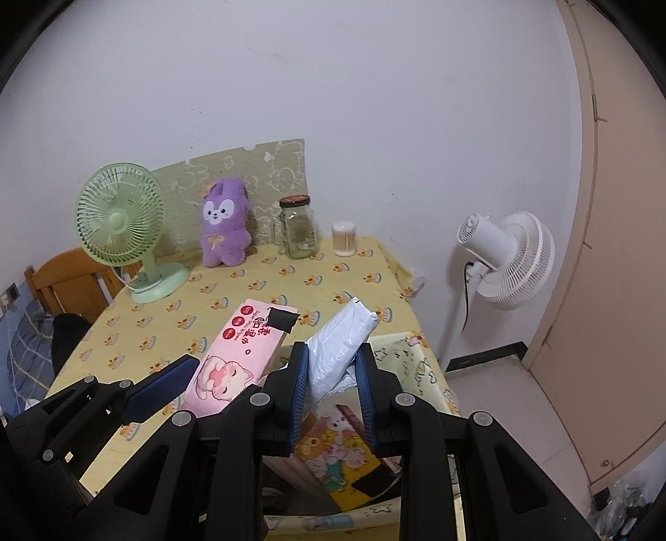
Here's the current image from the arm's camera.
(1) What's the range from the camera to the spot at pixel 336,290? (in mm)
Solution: Roughly 481 millimetres from the viewpoint.
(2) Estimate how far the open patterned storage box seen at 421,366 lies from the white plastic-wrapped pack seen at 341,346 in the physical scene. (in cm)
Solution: About 11.5 centimetres.
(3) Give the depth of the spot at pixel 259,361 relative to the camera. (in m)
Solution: Maybe 0.134 metres.
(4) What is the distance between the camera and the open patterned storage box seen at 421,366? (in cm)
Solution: Roughly 19.9 centimetres.
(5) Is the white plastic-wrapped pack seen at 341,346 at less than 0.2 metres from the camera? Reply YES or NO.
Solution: YES
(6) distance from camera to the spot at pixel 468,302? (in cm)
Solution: 67.5 centimetres or so.
